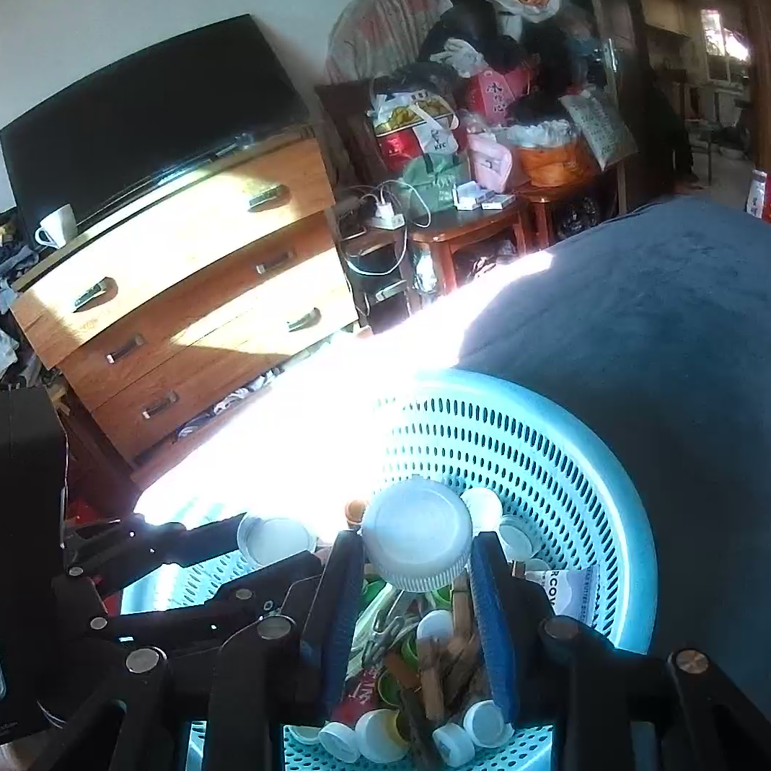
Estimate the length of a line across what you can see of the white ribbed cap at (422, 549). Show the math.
Actual size ≈ 3.4 cm
Edge pixels: (403, 481), (434, 590)
Apparent size = √((434 - 403)² + (590 - 481)²) = 113 px
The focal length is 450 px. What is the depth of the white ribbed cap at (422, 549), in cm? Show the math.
Depth = focal length · actual size / apparent size = 450 · 3.4 / 113 = 13.5 cm
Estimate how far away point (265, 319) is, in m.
1.13
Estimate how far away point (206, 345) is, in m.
1.07
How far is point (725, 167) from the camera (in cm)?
273.5
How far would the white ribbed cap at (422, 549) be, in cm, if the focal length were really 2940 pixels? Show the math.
Depth = focal length · actual size / apparent size = 2940 · 3.4 / 113 = 88.5 cm
